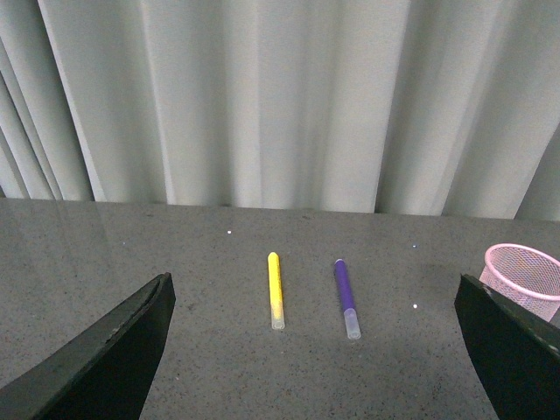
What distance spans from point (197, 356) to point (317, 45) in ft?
1.525

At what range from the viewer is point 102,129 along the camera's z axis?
0.578m

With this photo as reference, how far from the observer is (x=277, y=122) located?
1.868 feet

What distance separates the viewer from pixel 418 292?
0.483 m

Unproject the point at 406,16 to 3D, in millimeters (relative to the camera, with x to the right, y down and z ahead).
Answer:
(170, -267, 463)

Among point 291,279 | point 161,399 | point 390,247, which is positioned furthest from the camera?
point 390,247

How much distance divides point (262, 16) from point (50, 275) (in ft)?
1.520

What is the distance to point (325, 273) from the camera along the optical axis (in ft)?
1.670

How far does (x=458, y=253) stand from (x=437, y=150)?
17.5 cm

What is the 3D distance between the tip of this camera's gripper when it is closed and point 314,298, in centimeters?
37.7

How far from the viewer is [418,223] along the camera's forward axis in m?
0.631

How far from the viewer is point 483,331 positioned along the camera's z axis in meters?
0.088

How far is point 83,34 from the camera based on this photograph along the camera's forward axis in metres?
0.494

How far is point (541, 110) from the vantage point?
547 mm

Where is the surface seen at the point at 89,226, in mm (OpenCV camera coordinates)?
(-324, 18, 592)

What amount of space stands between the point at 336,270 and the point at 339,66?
0.308 m

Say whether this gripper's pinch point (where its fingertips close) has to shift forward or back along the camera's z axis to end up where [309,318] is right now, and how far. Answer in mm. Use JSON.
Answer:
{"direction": "forward", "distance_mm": 334}

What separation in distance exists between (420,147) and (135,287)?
1.663 ft

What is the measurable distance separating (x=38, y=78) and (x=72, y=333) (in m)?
0.383

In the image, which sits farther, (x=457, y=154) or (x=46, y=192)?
(x=46, y=192)

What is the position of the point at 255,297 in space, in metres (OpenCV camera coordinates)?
(-0.033, 0.109, 0.463)

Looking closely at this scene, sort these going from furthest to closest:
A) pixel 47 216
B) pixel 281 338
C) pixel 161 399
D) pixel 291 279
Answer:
pixel 47 216 → pixel 291 279 → pixel 281 338 → pixel 161 399

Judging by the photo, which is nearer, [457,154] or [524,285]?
[524,285]

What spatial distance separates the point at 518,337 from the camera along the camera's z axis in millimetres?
77

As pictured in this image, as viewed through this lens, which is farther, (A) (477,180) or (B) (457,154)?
(A) (477,180)

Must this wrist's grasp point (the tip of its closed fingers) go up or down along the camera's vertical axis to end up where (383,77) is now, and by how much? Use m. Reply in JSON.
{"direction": "up", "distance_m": 0.226}

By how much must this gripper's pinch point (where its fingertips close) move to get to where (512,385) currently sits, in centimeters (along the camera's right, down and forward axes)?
(4.4, 1.8, -2.3)
